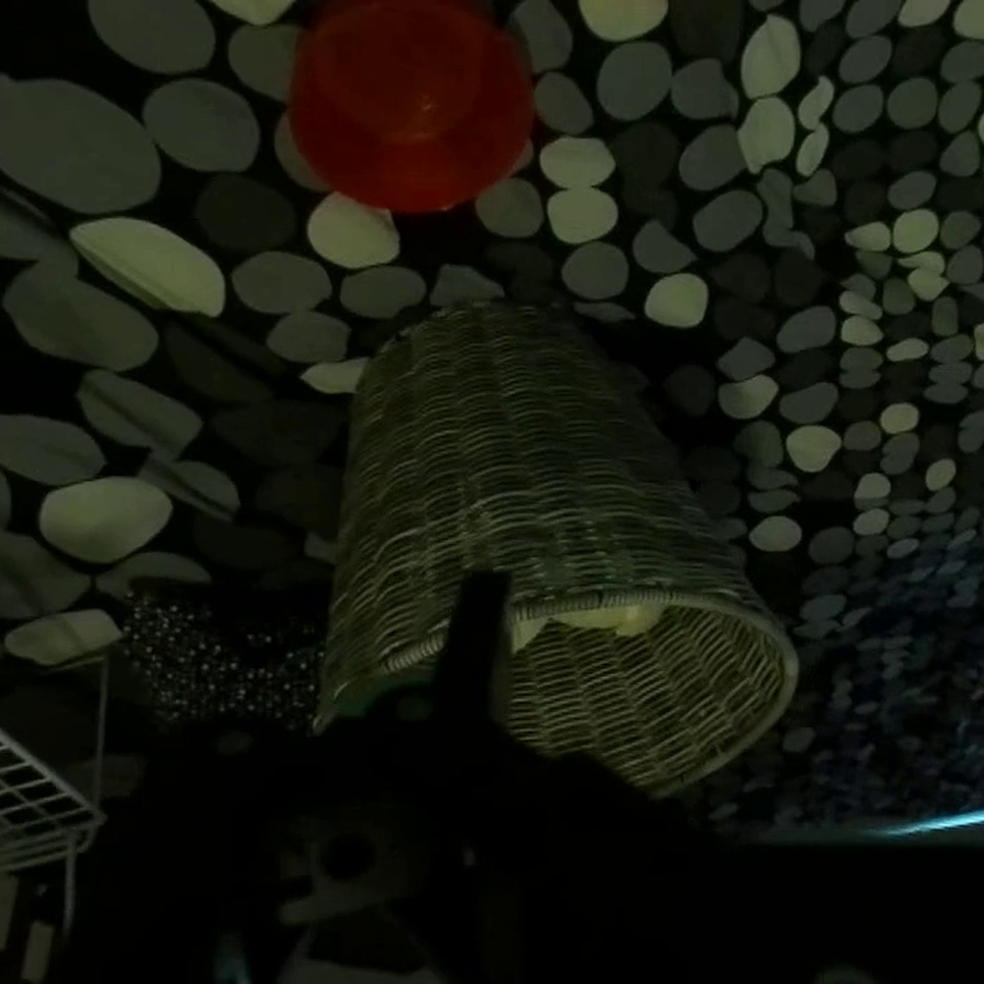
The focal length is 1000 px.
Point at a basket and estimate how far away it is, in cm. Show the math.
Location: (510, 476)
Opposite edges: (341, 522), (739, 565)
Size in the image = √((739 − 341)² + (565 − 522)²) = 400 px
True size ≈ 23.6 cm
Depth = focal length × true size ÷ size in the image = 1000 × 23.6 ÷ 400 = 59.0 cm
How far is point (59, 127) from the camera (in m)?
0.510
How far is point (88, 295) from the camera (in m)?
0.592
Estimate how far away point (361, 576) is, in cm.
54.9
